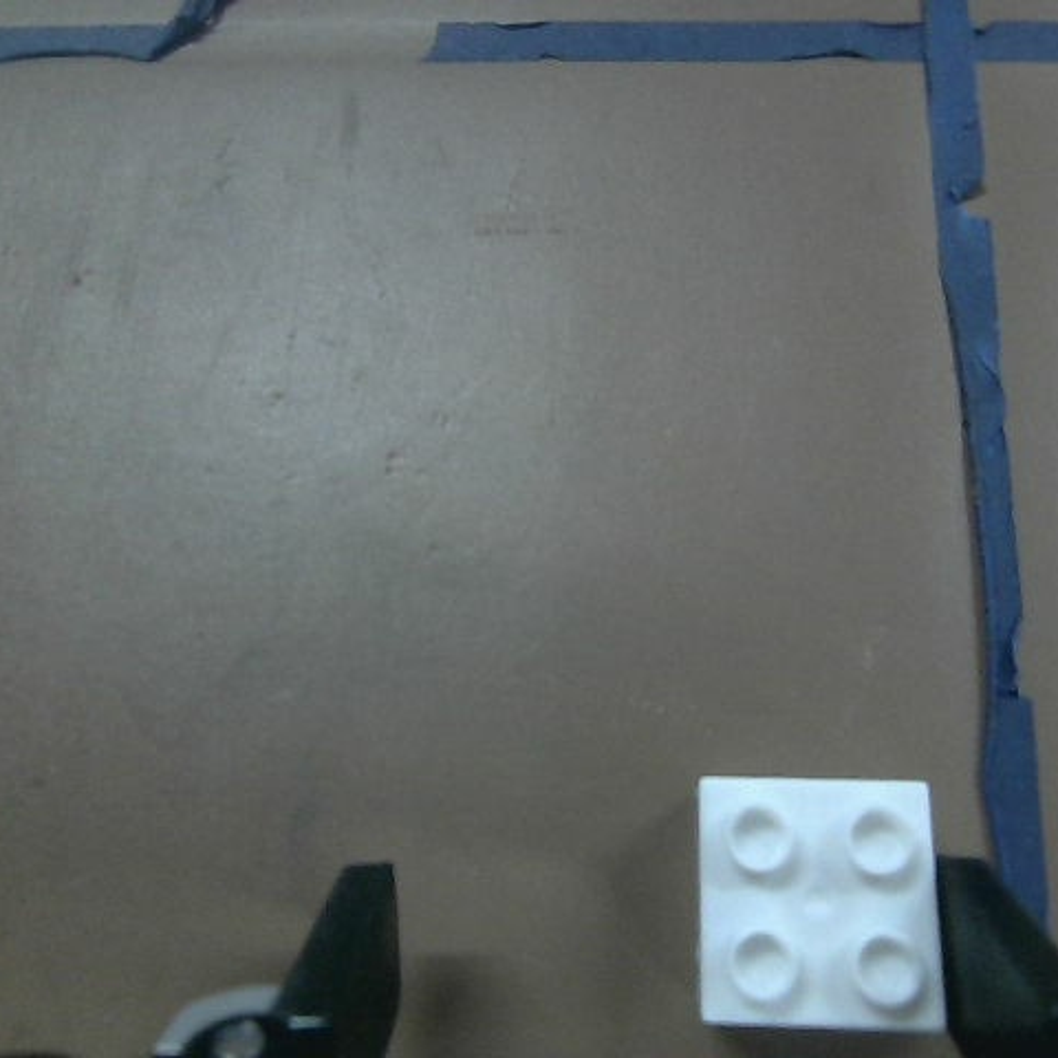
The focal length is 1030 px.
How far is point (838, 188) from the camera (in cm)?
19.8
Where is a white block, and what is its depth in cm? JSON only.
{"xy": [823, 937], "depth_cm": 13.6}
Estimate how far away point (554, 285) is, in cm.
19.4
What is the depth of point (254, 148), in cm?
20.8
